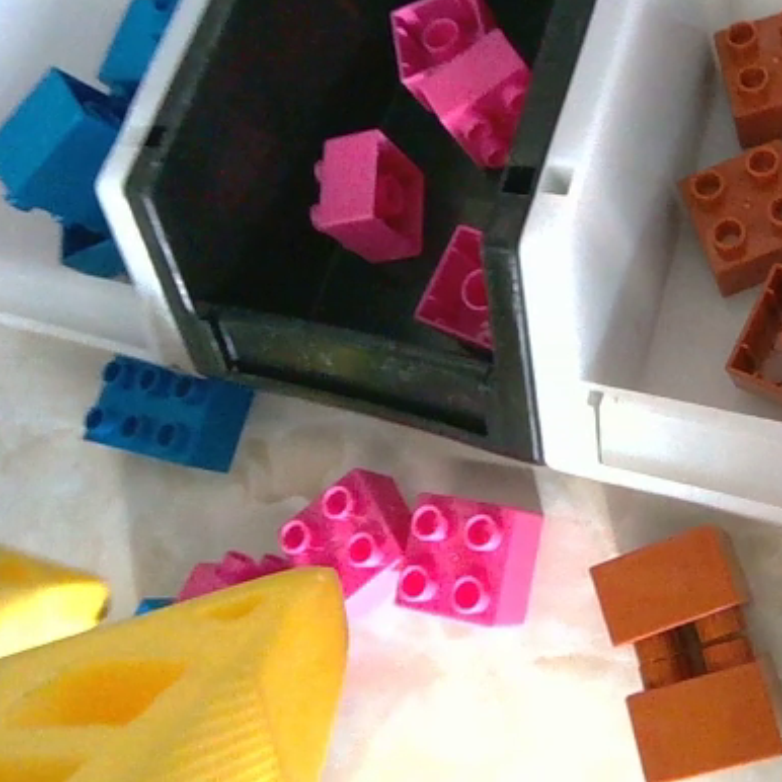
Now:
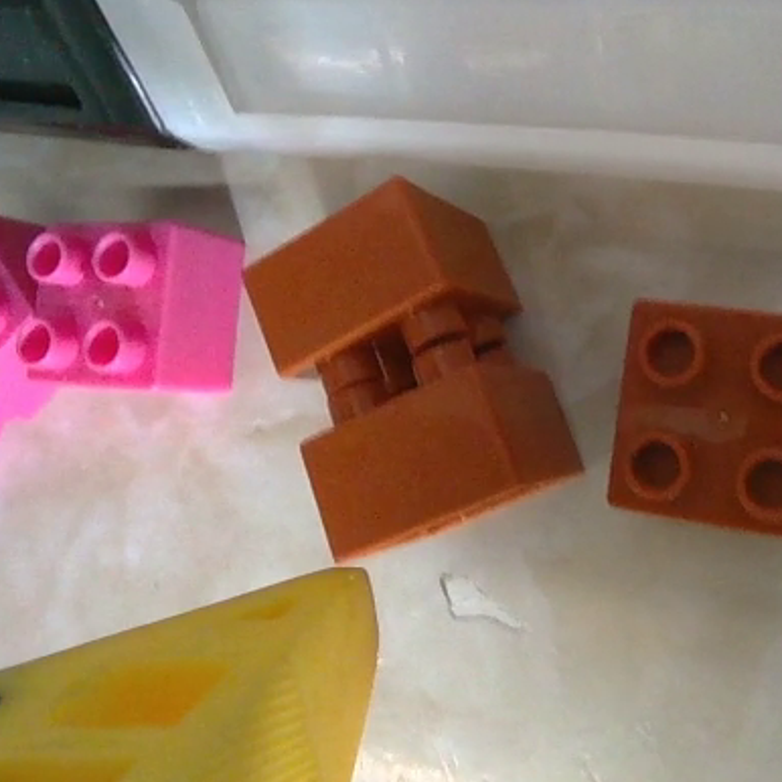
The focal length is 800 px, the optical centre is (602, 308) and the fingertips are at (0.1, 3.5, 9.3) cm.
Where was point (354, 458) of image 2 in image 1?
[664, 714]
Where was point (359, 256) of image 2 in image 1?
[677, 575]
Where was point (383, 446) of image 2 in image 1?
[685, 709]
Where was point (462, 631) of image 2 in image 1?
out of view
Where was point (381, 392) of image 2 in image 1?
[678, 666]
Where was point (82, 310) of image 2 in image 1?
[440, 560]
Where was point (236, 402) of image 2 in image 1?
[525, 634]
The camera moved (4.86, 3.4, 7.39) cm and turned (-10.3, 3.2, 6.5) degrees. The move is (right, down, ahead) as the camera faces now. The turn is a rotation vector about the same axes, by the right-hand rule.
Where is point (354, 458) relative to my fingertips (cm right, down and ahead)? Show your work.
In image 1: (664, 714)
Lens distortion: small
With the camera's turn undone = (664, 714) rotated by (10.3, -3.2, -6.5) degrees = (651, 539)
Disparity in x = 651 - 354 = 297 px
Pixels from centre = 651 - 602 = 49 px
Depth = (focal length · move right - pixels from centre · move ahead) / disparity = (800 · 4.86 - 49 · 7.39) / 297 = (3888 - 362.11) / 297 = 3525.89 / 297 = 11.9 cm
Right of the camera = (x - centre x) · depth / focal length = (354 - 602) · 11.9 / 800 = -3.7 cm
Down from the camera = (y - centre y) · depth / focal length = (458 - 308) · 11.9 / 800 = 2.2 cm
From the fingertips = (right, down, depth) - fingertips = (-3.7, 2.2, 11.9) - (0.1, 3.5, 9.3) = (-3.8, -1.3, 2.6) cm
Would the fingertips close on that exact spot? no
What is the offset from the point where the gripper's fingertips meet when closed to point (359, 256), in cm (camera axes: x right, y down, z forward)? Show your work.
In image 1: (677, 575)
Lens distortion: small
With the camera's turn undone = (677, 575) rotated by (10.3, -3.2, -6.5) degrees = (650, 415)
Disparity in x = 650 - 359 = 291 px
Pixels from centre = 650 - 602 = 48 px
Depth = (focal length · move right - pixels from centre · move ahead) / disparity = (800 · 4.86 - 48 · 7.39) / 291 = (3888 - 354.72) / 291 = 3533.28 / 291 = 12.1 cm
Right of the camera = (x - centre x) · depth / focal length = (359 - 602) · 12.1 / 800 = -3.7 cm
Down from the camera = (y - centre y) · depth / focal length = (256 - 308) · 12.1 / 800 = -0.8 cm
From the fingertips = (right, down, depth) - fingertips = (-3.7, -0.8, 12.1) - (0.1, 3.5, 9.3) = (-3.8, -4.3, 2.8) cm
Would the fingertips close on that exact spot? no
